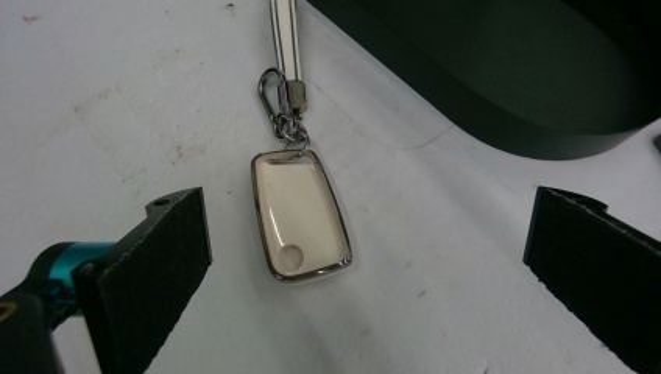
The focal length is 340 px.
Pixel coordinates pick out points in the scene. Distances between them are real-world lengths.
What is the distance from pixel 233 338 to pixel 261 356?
1.5cm

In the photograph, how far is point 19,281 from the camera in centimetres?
16.2

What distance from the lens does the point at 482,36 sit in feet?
0.73

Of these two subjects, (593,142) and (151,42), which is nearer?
(593,142)

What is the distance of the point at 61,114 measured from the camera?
200 millimetres

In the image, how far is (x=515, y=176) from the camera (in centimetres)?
18.8

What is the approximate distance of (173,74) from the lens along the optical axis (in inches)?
8.26

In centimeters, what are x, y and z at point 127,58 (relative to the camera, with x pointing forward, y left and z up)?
(21.6, 13.0, 8.2)

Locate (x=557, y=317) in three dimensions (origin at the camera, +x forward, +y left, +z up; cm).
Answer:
(16.0, -10.8, -6.2)

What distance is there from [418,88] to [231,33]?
0.13 metres

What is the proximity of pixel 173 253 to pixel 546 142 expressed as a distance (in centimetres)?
18.2

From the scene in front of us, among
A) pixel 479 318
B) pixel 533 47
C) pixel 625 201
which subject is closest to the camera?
pixel 479 318

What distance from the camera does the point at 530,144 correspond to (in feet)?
0.59

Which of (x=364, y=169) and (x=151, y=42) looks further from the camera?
(x=151, y=42)

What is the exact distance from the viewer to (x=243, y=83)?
0.21 metres

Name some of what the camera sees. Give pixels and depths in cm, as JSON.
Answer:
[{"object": "small metal clasp", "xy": [279, 97], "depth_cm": 19.8}]

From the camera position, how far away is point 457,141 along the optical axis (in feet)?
0.64

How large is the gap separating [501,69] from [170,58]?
210 mm
